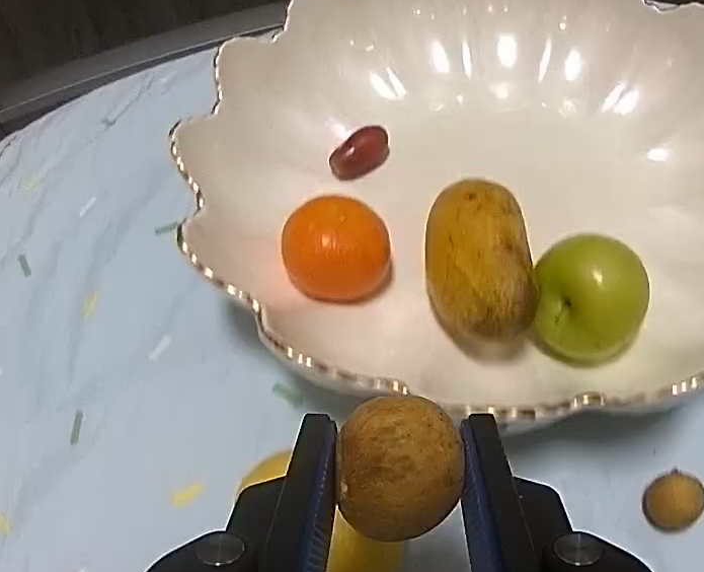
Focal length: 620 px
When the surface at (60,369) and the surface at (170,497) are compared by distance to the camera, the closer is the surface at (170,497).
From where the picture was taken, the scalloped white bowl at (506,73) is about 0.332 meters away.
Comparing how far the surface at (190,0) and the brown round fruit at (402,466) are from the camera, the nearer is the brown round fruit at (402,466).
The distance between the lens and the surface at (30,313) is 0.296 meters.
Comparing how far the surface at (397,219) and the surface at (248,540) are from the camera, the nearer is the surface at (248,540).
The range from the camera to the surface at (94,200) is 0.337 meters.
